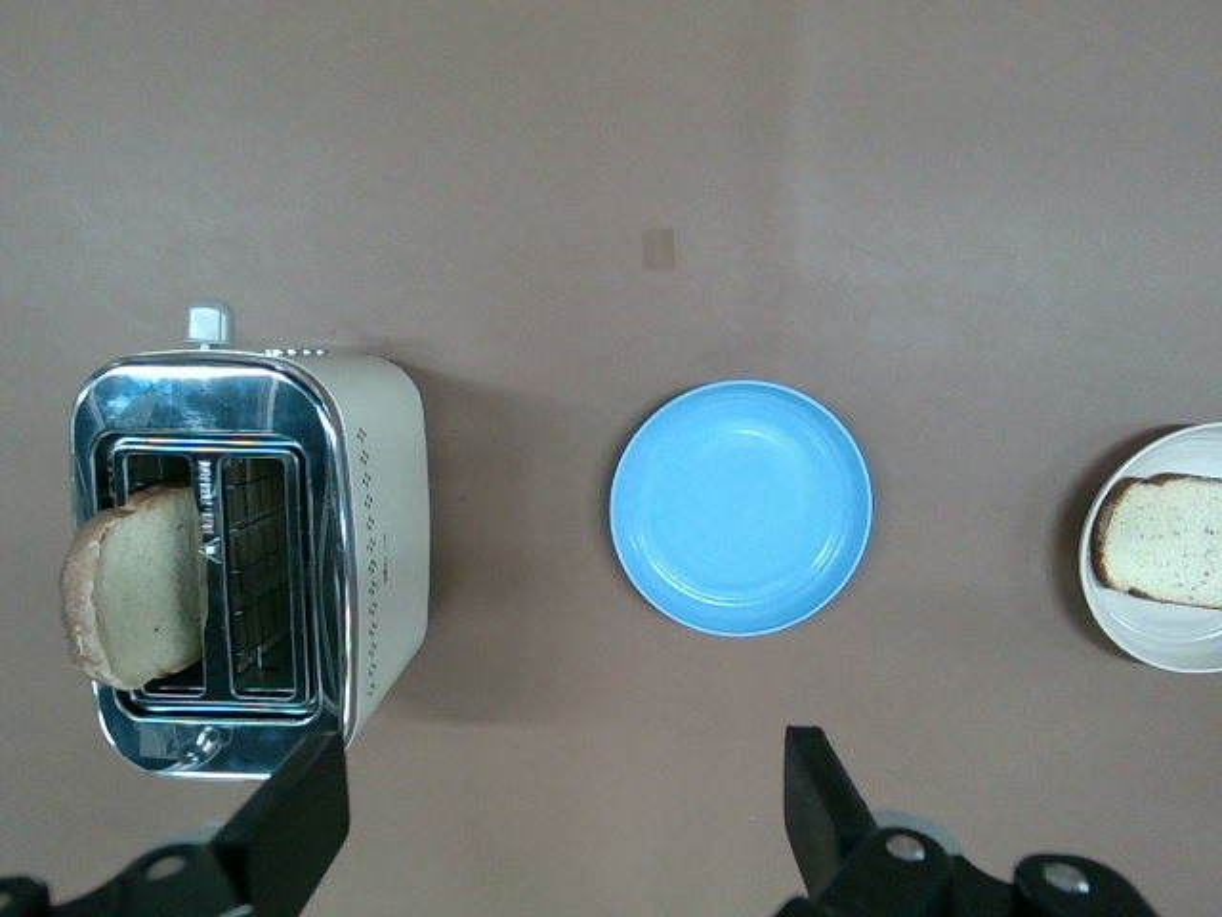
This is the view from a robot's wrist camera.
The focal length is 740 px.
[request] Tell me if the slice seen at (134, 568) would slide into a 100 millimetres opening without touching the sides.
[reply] yes
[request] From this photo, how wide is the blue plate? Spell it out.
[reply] one hundred ninety-nine millimetres
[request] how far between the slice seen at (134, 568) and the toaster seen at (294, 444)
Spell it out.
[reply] one hundred five millimetres
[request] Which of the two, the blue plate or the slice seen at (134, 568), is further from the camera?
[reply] the blue plate
